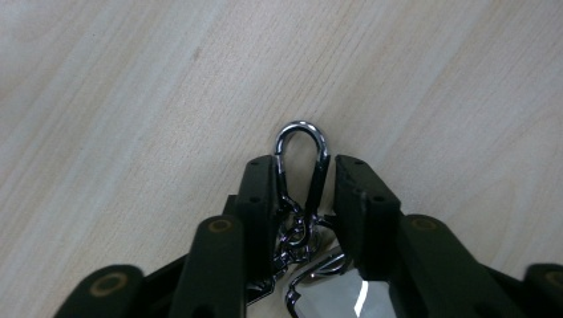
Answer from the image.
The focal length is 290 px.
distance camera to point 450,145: 11 cm
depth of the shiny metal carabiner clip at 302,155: 11 cm
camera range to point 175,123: 11 cm
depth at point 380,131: 11 cm
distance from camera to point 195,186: 11 cm
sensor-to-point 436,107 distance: 11 cm
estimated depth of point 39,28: 10 cm
